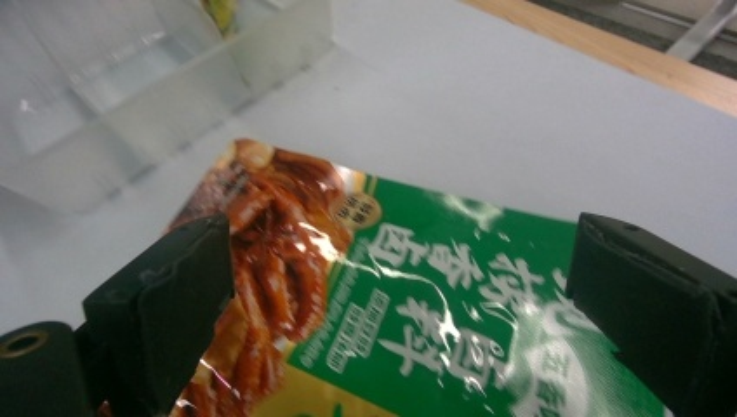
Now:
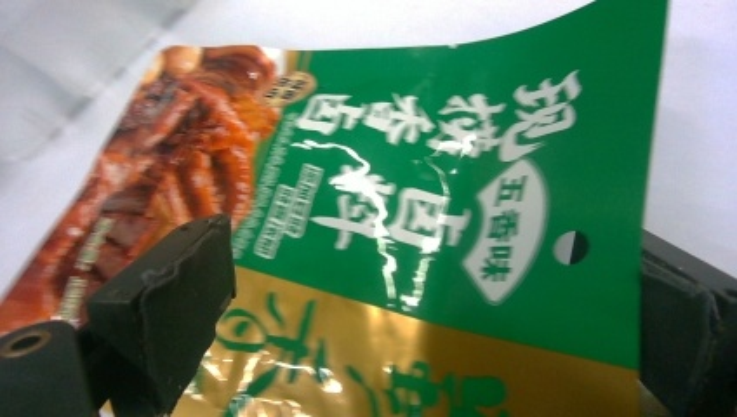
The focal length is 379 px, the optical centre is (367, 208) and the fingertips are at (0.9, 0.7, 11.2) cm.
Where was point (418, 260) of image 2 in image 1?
[470, 396]
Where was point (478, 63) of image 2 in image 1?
[521, 231]
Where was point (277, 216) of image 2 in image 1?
[347, 332]
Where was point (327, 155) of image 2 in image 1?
[394, 285]
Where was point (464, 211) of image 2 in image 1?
[510, 360]
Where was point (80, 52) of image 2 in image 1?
[160, 129]
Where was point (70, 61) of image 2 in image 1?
[147, 133]
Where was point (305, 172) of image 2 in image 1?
[374, 296]
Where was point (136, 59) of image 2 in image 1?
[202, 137]
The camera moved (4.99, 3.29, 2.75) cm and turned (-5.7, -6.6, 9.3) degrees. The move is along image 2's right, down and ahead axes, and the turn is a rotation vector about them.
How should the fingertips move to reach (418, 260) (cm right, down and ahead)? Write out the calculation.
Same point in image 1: (470, 396)
Lens distortion: small
Corrected for the turn = (470, 396) rotated by (5.7, 6.6, -9.3) degrees = (540, 336)
Shift in x = 540 - 418 = 122 px
Pixels from centre = 540 - 367 = 173 px
Depth = (focal length × move right - pixels from centre × move ahead) / shift = (379 × 4.99 - 173 × 2.75) / 122 = (1891.21 - 475.75) / 122 = 1415.46 / 122 = 11.6 cm
Right of the camera = (x - centre x) × depth / focal length = (418 - 367) × 11.6 / 379 = 1.6 cm
Down from the camera = (y - centre y) × depth / focal length = (260 - 208) × 11.6 / 379 = 1.6 cm
Offset = (right, down, depth) - fingertips = (1.6, 1.6, 11.6) - (0.9, 0.7, 11.2) = (0.7, 0.9, 0.4) cm
If I closed now, would that point be between the fingertips? maybe
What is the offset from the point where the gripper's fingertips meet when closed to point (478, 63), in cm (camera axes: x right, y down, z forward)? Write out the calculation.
Same point in image 1: (521, 231)
Lens distortion: small
Corrected for the turn = (521, 231) rotated by (5.7, 6.6, -9.3) degrees = (574, 163)
Shift in y = 163 - 63 = 100 px
Pixels from centre = 163 - 208 = -45 px
Depth = (focal length × move down - pixels from centre × move ahead) / shift = (379 × 3.29 - (-45) × 2.75) / 100 = (1246.91 - (-123.75)) / 100 = 1370.66 / 100 = 13.7 cm
Right of the camera = (x - centre x) × depth / focal length = (478 - 367) × 13.7 / 379 = 4.0 cm
Down from the camera = (y - centre y) × depth / focal length = (63 - 208) × 13.7 / 379 = -5.2 cm
Offset = (right, down, depth) - fingertips = (4.0, -5.2, 13.7) - (0.9, 0.7, 11.2) = (3.1, -5.9, 2.5) cm
If I closed now, would that point be between the fingertips? no
